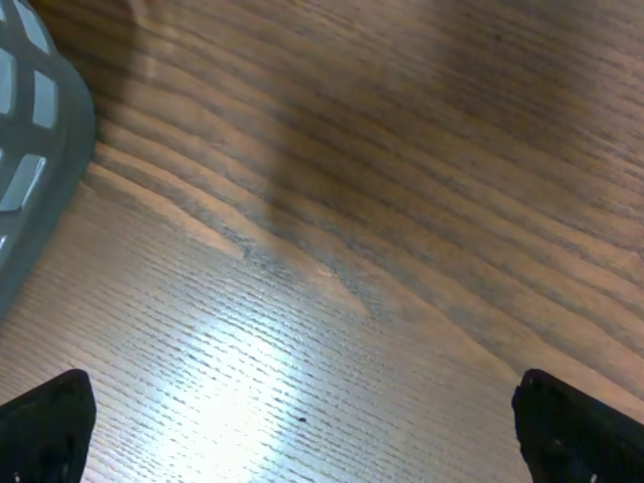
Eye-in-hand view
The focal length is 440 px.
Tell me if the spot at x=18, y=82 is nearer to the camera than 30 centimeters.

Yes.

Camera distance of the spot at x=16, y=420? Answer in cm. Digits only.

6.9

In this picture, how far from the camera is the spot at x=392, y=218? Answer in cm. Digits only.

18.9

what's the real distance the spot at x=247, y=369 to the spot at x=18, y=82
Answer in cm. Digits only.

13.9

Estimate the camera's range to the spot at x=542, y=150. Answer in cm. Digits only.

18.5

